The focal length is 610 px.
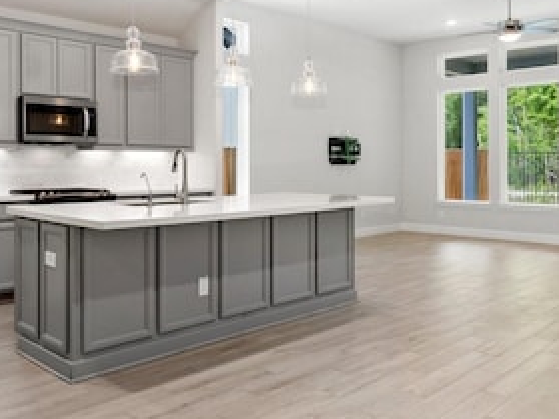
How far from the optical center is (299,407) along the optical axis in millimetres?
3075

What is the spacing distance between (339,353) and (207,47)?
4.36 meters

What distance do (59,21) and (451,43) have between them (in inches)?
247

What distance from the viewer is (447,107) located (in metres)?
10.2

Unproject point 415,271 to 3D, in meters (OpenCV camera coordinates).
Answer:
(1.45, 0.65, 6.72)

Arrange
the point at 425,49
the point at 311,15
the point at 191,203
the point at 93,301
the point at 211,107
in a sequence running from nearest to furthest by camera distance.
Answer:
the point at 93,301, the point at 191,203, the point at 211,107, the point at 311,15, the point at 425,49

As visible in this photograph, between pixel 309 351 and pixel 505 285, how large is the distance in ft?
9.42

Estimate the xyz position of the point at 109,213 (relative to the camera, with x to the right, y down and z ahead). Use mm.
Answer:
(-977, 18, 3459)

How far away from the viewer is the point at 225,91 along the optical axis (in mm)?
7844

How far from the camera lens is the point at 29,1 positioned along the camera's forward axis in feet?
19.5

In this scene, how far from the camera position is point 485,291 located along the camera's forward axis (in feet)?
18.9

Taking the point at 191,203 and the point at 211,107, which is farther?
the point at 211,107

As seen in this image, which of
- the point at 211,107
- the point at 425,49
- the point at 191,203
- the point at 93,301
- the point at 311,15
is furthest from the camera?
the point at 425,49

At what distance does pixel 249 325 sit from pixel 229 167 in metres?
3.91

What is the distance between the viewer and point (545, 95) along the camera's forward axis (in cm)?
911

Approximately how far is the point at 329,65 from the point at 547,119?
3277 mm

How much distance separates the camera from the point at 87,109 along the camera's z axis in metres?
6.01

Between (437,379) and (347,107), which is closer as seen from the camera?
(437,379)

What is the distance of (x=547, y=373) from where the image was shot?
11.8ft

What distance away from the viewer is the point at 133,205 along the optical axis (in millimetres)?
4034

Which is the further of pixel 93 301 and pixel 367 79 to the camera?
pixel 367 79

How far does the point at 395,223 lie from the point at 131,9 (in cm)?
587

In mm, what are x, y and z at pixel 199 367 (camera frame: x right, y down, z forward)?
(-474, 913, 3608)
